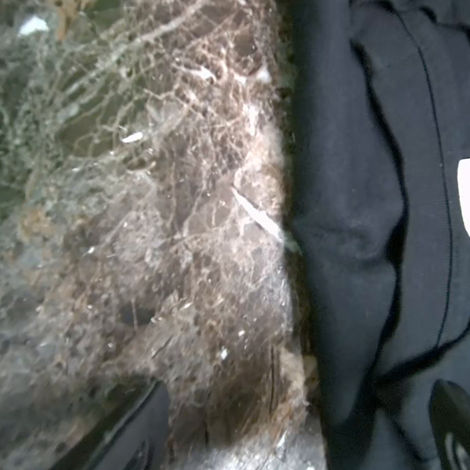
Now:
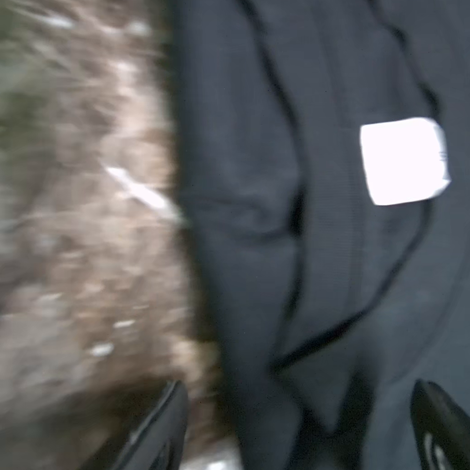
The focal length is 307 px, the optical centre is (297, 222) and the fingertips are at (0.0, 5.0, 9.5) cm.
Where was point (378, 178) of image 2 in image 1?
out of view
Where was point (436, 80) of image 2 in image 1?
out of view
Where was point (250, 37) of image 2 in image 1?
[362, 82]
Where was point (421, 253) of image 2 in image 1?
out of view
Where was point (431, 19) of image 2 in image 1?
out of view
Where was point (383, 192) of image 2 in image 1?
out of view
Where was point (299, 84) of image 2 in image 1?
[404, 124]
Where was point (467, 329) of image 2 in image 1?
out of view
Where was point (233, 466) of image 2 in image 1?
out of view
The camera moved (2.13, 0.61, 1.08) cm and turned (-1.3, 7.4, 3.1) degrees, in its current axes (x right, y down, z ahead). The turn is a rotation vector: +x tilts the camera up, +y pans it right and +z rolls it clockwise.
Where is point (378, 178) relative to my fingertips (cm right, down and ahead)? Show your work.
Match in image 1: out of view, so can't triangulate
Estimated depth ≈ 11.4 cm
Right of the camera = (x - centre x) · depth / focal length = (378 - 297) · 11.4 / 307 = 3.0 cm
Down from the camera = (y - centre y) · depth / focal length = (178 - 222) · 11.4 / 307 = -1.6 cm
Offset = (right, down, depth) - fingertips = (3.0, -1.6, 11.4) - (0.0, 5.0, 9.5) = (3.0, -6.6, 1.9) cm
If I closed now, would that point be between the fingertips? no
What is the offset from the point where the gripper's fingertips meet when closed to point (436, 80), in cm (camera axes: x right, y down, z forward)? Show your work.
Match in image 1: out of view, so can't triangulate
Estimated depth ≈ 12.4 cm
Right of the camera ≈ 5.6 cm
Down from the camera ≈ -5.4 cm
Offset = (right, down, depth) - fingertips = (5.6, -5.4, 12.4) - (0.0, 5.0, 9.5) = (5.6, -10.4, 2.9) cm
If I closed now, would that point be between the fingertips? no
